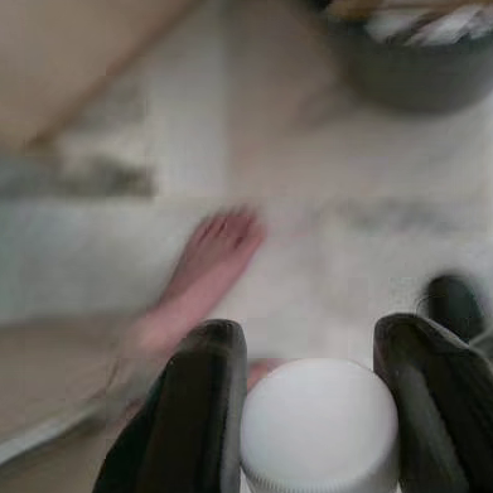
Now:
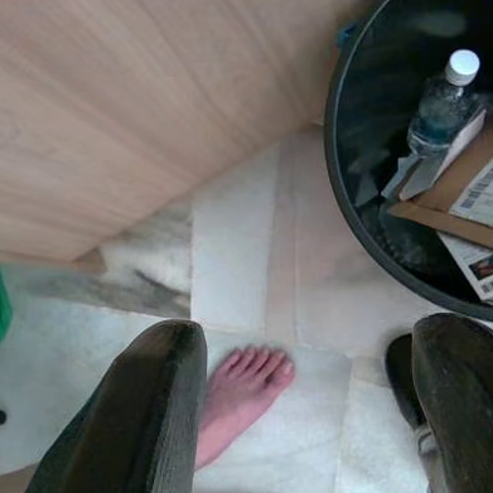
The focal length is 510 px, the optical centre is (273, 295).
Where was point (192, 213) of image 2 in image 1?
[141, 90]
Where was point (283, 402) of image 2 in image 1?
[261, 258]
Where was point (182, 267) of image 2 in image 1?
[138, 148]
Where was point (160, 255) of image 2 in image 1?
[115, 140]
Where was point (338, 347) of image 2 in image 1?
[307, 195]
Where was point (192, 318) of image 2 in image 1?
[158, 194]
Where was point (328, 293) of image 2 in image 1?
[290, 142]
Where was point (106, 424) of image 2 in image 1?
on the gripper
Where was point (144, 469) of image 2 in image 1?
on the gripper
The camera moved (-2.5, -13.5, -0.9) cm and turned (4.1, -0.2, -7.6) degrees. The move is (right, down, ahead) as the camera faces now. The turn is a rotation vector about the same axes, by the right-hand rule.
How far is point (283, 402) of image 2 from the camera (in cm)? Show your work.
Match in image 1: (261, 258)
Lens distortion: small
Without the rotation = (261, 258) rotated by (-4.1, 0.2, 7.6) degrees = (265, 293)
Parallax in y = 293 - 402 = -109 px
Pixels from centre = 293 - 295 = -2 px
Depth = (focal length * move down - pixels from centre * move ahead) / parallax = (510 * (-13.5) - (-2) * (-0.9)) / (-109) = (-6885 - 1.8) / (-109) = -6886.8 / (-109) = 63.2 cm
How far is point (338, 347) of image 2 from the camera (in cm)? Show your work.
Match in image 1: (307, 195)
Lens distortion: small
Without the rotation = (307, 195) rotated by (-4.1, 0.2, 7.6) degrees = (319, 238)
Parallax in y = 238 - 347 = -109 px
Pixels from centre = 238 - 295 = -57 px
Depth = (focal length * move down - pixels from centre * move ahead) / parallax = (510 * (-13.5) - (-57) * (-0.9)) / (-109) = (-6885 - 51.3) / (-109) = -6936.3 / (-109) = 63.6 cm
